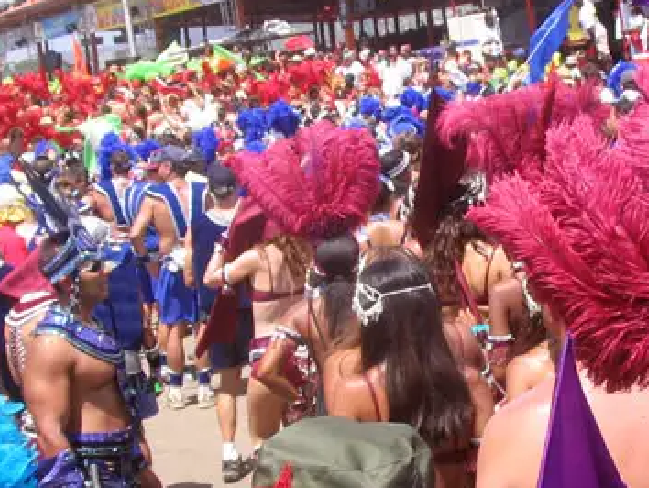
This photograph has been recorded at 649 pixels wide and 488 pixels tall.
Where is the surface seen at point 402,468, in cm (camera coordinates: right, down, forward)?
(12, 33, 175)

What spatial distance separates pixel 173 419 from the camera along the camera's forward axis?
924cm

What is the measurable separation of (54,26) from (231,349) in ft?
154

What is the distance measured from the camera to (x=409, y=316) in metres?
3.70

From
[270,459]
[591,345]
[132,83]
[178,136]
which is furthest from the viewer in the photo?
[132,83]

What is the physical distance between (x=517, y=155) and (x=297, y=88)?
12206 millimetres

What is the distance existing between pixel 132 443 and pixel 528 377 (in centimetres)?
182

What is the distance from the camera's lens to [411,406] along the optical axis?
3604 mm

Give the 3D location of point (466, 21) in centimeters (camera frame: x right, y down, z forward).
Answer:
(244, -381, 2031)

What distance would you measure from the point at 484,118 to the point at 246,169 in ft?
3.86

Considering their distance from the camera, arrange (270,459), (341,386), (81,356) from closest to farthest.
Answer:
(270,459) < (341,386) < (81,356)

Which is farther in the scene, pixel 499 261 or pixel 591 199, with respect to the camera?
pixel 499 261

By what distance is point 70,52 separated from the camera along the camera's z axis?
5352 cm

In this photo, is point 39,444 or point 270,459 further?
point 39,444

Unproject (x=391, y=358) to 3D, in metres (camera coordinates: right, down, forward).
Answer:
(0.21, 0.36, 3.70)

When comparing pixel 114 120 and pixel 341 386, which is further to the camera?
pixel 114 120

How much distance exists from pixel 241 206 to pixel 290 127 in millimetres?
3890

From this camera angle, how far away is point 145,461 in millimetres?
4881

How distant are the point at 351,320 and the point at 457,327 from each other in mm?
396

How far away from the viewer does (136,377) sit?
5190 millimetres

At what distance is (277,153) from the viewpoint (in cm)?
562

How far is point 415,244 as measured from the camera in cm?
587

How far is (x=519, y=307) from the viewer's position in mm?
4723
